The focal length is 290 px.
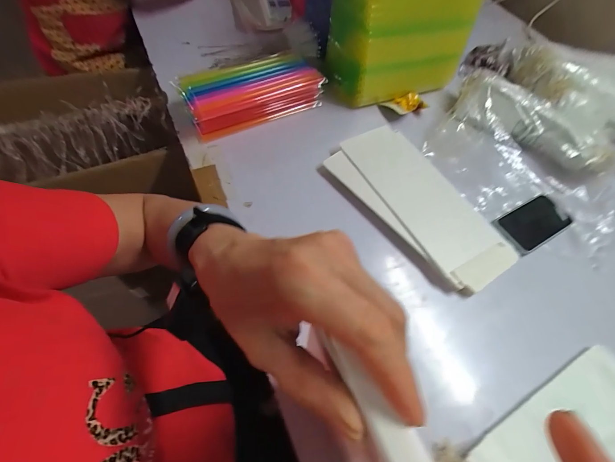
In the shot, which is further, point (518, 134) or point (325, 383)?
point (518, 134)

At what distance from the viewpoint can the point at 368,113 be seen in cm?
64.8

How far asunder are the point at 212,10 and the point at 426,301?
2.837 ft

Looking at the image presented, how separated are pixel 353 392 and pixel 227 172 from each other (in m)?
0.471

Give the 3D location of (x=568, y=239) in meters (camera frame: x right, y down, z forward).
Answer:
(0.481, 0.016, 0.538)

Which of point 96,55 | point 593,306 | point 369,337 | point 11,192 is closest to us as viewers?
point 369,337

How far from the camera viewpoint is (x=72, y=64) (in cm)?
75.0

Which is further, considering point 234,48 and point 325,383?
point 234,48

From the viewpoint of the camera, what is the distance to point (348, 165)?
1.806ft

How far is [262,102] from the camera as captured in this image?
0.586 metres

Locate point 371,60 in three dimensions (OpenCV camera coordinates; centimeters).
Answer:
(13.5, -35.7, 61.0)

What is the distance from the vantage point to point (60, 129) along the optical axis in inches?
23.71

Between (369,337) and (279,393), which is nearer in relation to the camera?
(369,337)

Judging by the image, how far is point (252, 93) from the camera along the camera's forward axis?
0.570 metres

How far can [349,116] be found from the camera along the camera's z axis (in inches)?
25.64

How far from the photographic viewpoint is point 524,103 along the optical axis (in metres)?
0.631

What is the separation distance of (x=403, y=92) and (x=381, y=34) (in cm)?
15.7

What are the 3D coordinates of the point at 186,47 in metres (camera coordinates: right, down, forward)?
(-0.307, -0.463, 0.737)

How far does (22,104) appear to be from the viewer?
25.90 inches

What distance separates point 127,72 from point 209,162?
42.5 cm

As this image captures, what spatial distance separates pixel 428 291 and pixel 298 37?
2.043ft

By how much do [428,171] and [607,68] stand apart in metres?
0.597

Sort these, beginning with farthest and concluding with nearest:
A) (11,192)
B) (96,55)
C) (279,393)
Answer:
(96,55) > (279,393) > (11,192)
